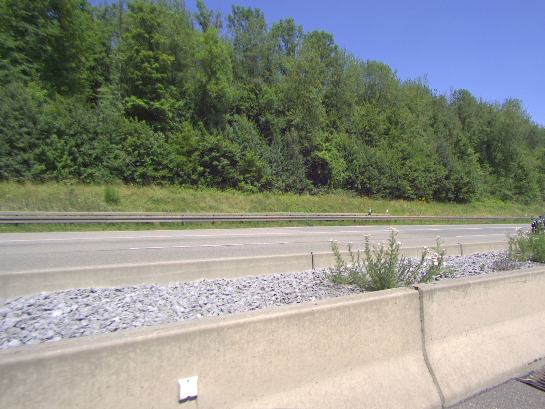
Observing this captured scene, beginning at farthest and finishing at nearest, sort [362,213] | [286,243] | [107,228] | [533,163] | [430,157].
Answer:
[533,163], [430,157], [362,213], [107,228], [286,243]

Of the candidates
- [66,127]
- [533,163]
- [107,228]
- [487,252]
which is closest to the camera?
[487,252]

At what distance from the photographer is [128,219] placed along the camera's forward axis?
19290 mm

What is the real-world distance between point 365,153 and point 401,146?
6.99 m

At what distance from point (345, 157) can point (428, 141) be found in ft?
53.4

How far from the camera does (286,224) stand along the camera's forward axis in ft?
76.1

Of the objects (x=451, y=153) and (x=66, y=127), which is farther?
(x=451, y=153)

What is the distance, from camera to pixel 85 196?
20.9 meters

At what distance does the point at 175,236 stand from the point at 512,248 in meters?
11.4

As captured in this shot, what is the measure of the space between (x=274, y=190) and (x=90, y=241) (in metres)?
20.3

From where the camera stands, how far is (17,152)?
71.8 feet

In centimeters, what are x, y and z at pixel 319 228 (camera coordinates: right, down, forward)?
(289, 140, 2044)

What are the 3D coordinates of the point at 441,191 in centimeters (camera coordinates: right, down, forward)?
(2294, -175, 4466)

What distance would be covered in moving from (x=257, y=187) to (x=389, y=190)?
62.3ft

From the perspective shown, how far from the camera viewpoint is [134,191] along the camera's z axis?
23.6 m

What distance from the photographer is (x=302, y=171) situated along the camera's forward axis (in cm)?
3506

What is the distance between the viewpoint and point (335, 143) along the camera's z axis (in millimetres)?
38507

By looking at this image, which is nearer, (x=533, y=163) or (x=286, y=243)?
(x=286, y=243)

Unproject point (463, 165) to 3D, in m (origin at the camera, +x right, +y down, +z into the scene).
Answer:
(27.48, -5.33, 47.39)

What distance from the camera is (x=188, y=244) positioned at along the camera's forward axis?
1139 cm

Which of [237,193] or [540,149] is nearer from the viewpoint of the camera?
[237,193]

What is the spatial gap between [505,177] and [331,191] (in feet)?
150

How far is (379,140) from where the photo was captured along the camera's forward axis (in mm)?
45103
